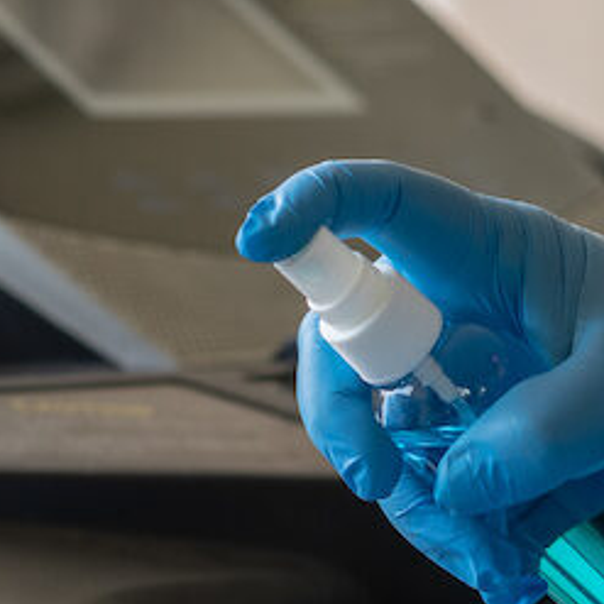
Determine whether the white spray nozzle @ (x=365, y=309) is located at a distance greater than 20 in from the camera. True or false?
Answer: True
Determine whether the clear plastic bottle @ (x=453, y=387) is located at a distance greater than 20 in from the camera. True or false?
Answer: True
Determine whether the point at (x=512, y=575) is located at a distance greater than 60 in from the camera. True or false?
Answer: False
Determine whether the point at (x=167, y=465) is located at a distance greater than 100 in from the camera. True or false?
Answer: False
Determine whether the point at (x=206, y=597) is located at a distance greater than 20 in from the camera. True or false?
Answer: True
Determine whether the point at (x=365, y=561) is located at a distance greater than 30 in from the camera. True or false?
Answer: True
